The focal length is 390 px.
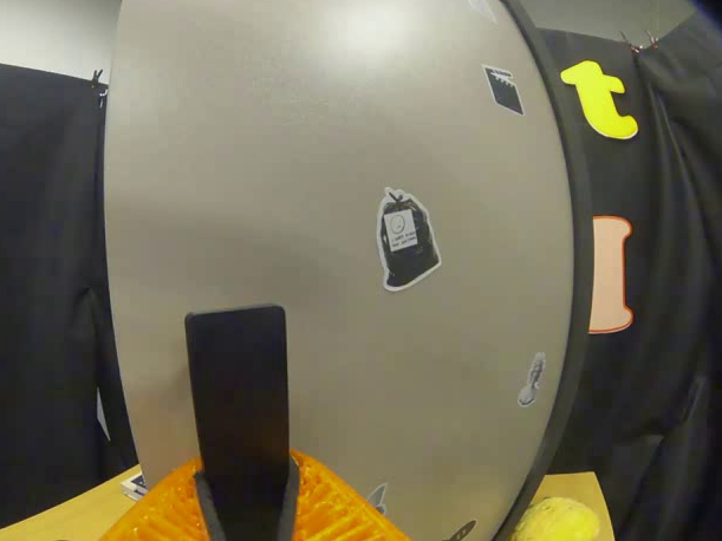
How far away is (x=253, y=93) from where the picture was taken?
142 millimetres

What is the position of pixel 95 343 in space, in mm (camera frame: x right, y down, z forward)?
(-758, 238, 869)

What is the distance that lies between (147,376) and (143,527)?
0.221ft

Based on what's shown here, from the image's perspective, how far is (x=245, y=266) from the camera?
14.3 centimetres

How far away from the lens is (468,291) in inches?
8.02

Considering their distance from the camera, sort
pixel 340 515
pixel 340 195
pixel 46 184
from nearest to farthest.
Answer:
pixel 340 515 < pixel 340 195 < pixel 46 184

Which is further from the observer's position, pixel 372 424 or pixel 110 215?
pixel 372 424

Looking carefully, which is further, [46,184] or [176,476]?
[46,184]

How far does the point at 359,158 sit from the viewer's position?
6.62 inches

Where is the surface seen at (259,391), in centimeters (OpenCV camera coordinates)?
(-3.3, 4.6, 11.6)

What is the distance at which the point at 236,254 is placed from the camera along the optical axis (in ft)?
0.463

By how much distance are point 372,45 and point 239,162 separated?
115mm

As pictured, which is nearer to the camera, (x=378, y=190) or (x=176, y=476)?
(x=176, y=476)

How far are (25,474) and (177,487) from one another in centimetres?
114.3

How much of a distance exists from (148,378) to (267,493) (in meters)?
0.069

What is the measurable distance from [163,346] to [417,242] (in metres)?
0.128

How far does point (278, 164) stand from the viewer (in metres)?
0.149

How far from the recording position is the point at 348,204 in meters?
0.165

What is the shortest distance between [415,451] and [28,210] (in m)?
1.142

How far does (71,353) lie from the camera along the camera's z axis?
31.64 inches

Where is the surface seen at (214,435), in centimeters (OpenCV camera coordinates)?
(-4.6, 6.3, 10.7)

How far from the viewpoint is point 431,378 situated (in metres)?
0.194

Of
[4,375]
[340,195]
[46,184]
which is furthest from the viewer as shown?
[46,184]
